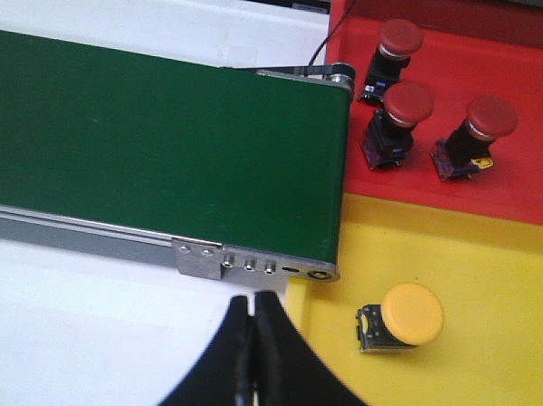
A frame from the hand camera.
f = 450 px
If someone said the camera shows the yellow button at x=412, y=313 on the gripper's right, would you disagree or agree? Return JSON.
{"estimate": "agree"}
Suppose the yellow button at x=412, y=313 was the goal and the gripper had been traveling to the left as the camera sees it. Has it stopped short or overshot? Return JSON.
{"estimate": "overshot"}
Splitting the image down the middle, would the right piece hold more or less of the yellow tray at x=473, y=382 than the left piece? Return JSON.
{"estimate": "more"}
